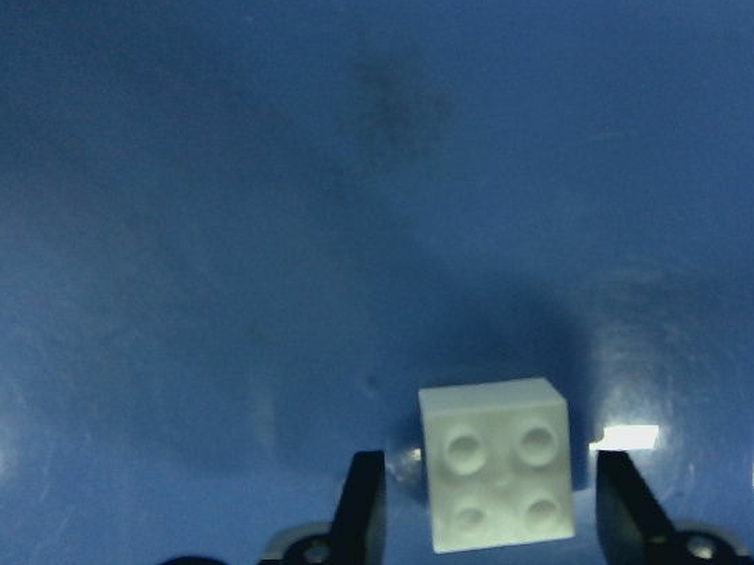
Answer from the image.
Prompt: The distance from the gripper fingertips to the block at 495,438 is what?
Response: 2.1 cm

